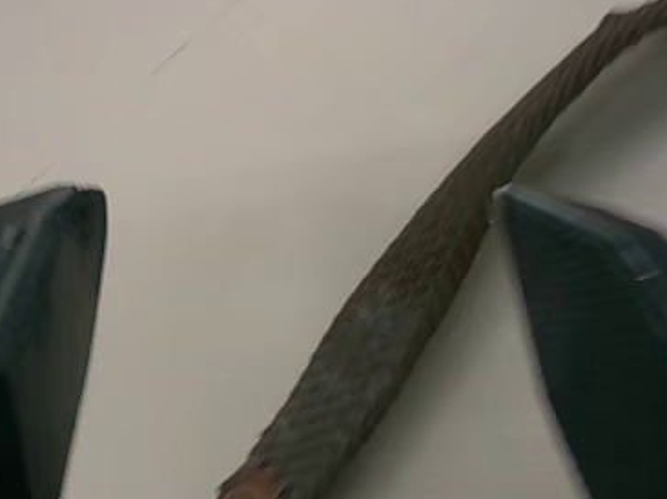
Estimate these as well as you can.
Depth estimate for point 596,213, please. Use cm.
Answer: 8.1 centimeters
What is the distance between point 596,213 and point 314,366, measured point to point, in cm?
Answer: 6.5 centimeters
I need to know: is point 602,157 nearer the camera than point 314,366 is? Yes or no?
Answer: No
